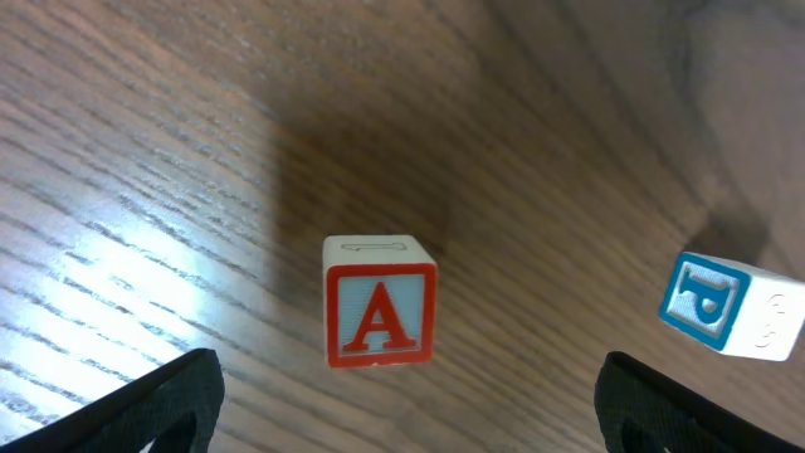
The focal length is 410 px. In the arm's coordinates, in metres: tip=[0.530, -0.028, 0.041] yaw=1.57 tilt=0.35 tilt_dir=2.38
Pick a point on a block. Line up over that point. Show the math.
Block: pixel (381, 272)
Spot straight below the gripper: (387, 339)
Gap right in the picture ≈ -0.001 m
Gap up in the picture ≈ 0.020 m
Picture right, in the arm's axes = (cos(yaw), sin(yaw)) = (cos(1.57), sin(1.57)) = (0.001, 1.000)
Picture up, in the arm's axes = (-sin(yaw), cos(yaw)) = (-1.000, 0.001)
Move = gap right × picture right + gap up × picture up = -0.001 × (0.001, 1.000) + 0.020 × (-1.000, 0.001) = (-0.020, -0.001) m
Goal = tip + move = (0.530, -0.028) + (-0.020, -0.001) = (0.510, -0.029) m
Length of the move = √((-0.020)² + (-0.001)²) = 0.02002 m
Lined up before moving (within 0.02 m)? 0.02002 ≥ 0.02, so no
